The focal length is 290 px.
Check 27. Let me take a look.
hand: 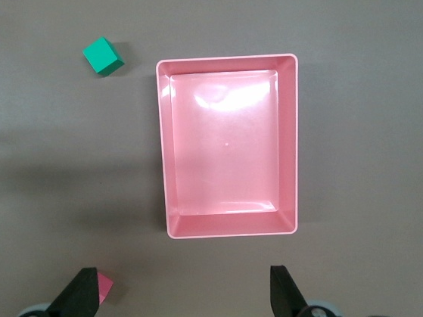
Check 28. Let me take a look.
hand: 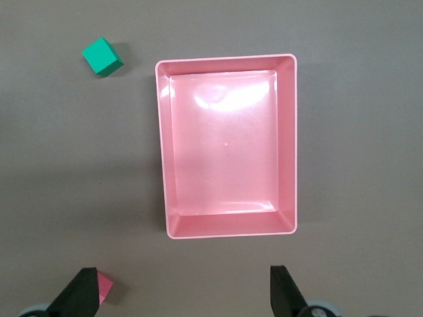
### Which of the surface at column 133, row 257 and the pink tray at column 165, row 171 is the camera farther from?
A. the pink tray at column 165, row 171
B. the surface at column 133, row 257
B

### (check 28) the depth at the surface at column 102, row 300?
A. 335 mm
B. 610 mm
B

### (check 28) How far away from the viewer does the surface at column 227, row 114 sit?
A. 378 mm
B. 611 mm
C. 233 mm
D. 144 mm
B

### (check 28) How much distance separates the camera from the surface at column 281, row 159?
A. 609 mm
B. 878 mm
A

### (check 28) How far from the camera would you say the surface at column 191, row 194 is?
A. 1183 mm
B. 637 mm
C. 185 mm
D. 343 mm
B

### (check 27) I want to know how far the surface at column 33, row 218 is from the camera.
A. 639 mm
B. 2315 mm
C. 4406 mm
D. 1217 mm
A

